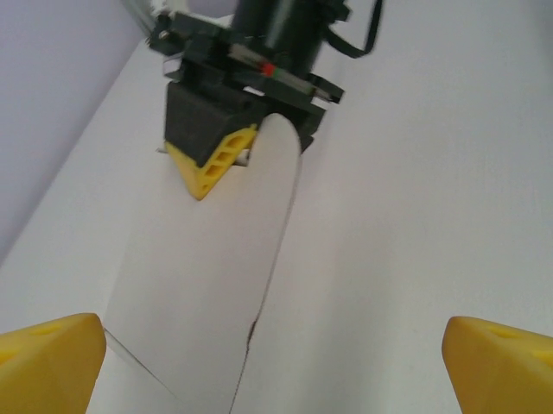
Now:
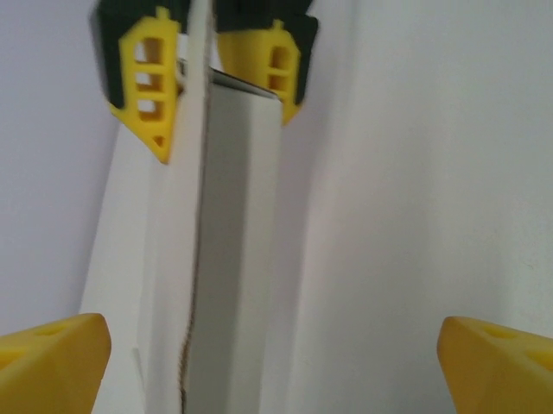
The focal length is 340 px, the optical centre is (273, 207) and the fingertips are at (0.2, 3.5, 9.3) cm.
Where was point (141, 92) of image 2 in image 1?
[215, 160]
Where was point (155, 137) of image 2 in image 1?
[204, 185]
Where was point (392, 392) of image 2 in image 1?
out of view
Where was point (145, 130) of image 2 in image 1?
[202, 180]
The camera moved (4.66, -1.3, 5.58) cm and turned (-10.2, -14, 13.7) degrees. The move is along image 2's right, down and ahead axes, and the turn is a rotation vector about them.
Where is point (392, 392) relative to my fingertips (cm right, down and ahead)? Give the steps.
Same point in image 1: out of view, so can't triangulate
Depth ≈ 19.4 cm
Right of the camera ≈ 6.9 cm
Down from the camera ≈ 10.7 cm
From the fingertips = (right, down, depth) − fingertips = (6.9, 10.7, 19.4) − (0.2, 3.5, 9.3) = (6.7, 7.2, 10.1) cm
Between the fingers? no
